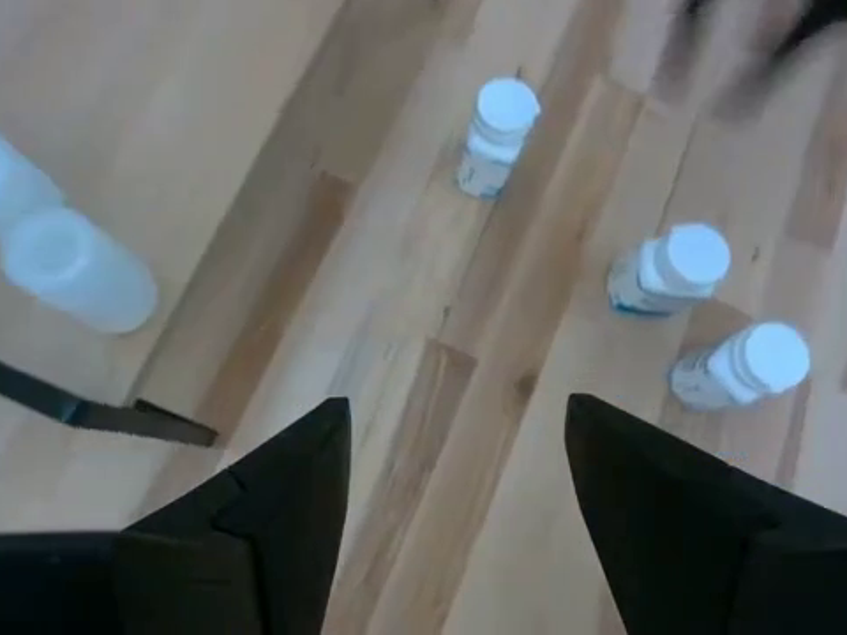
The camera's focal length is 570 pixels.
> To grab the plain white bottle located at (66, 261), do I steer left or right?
To bring the tool in line with the plain white bottle located at (66, 261), nudge it left.
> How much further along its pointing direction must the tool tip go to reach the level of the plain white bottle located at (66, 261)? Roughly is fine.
Measured along the approach axis, the fingertips are short of the plain white bottle located at (66, 261) by 9 cm.
